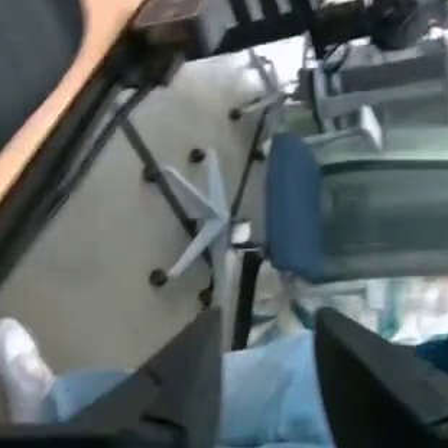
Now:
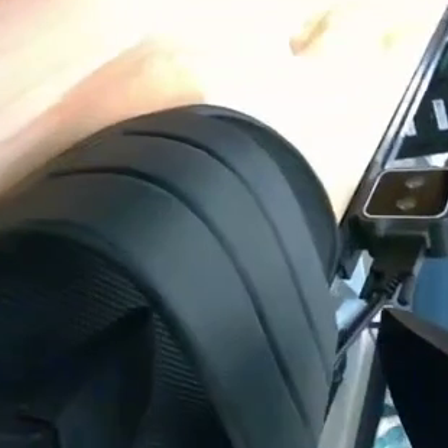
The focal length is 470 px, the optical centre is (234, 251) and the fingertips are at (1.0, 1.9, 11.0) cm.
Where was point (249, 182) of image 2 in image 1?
out of view
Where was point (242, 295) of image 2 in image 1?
out of view
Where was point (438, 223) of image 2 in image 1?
[193, 23]
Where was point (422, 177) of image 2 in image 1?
out of view
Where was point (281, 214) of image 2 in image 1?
out of view
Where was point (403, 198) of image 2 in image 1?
[169, 10]
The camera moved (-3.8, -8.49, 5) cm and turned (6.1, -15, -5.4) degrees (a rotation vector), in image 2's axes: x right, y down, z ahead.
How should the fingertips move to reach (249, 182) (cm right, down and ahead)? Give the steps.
In image 1: out of view, so can't triangulate
Depth by eye ≈ 10.7 cm
Right of the camera = (x - centre x) * depth / focal length = (249 - 234) * 10.7 / 470 = 0.3 cm
Down from the camera = (y - centre y) * depth / focal length = (182 - 251) * 10.7 / 470 = -1.6 cm
From the fingertips = (right, down, depth) - fingertips = (0.3, -1.6, 10.7) - (1.0, 1.9, 11.0) = (-0.7, -3.5, -0.3) cm
Between the fingers? no
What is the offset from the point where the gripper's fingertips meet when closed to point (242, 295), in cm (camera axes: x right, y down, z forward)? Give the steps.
In image 1: out of view, so can't triangulate
Depth by eye ≈ 9.8 cm
Right of the camera = (x - centre x) * depth / focal length = (242 - 234) * 9.8 / 470 = 0.2 cm
Down from the camera = (y - centre y) * depth / focal length = (295 - 251) * 9.8 / 470 = 0.9 cm
From the fingertips = (right, down, depth) - fingertips = (0.2, 0.9, 9.8) - (1.0, 1.9, 11.0) = (-0.8, -1.0, -1.2) cm
Between the fingers? maybe
